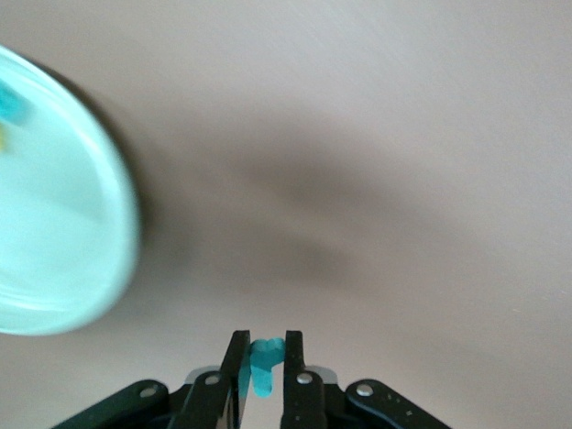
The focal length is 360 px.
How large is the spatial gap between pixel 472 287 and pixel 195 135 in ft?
0.73

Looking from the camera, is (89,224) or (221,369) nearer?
(221,369)

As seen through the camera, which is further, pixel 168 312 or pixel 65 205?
pixel 168 312

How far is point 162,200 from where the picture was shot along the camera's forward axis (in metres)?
0.25

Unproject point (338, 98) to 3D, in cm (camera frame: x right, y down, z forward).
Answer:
(3.2, -7.1, 21.7)

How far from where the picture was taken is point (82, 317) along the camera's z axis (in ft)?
0.83

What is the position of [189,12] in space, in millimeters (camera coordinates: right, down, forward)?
(-56, -117, 205)

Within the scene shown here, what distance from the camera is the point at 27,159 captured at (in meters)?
0.24

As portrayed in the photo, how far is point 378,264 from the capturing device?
254 millimetres

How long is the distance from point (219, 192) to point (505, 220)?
19.4 centimetres

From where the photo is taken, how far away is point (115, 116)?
22.9 cm

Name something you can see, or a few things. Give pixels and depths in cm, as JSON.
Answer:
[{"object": "green plate", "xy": [75, 268], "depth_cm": 26.2}]

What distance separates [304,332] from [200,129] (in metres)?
0.17

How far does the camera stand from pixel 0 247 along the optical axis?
0.863 ft

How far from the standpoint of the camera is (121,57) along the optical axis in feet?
0.71

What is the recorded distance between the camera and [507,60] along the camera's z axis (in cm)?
20.3

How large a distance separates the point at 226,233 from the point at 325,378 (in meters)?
0.14
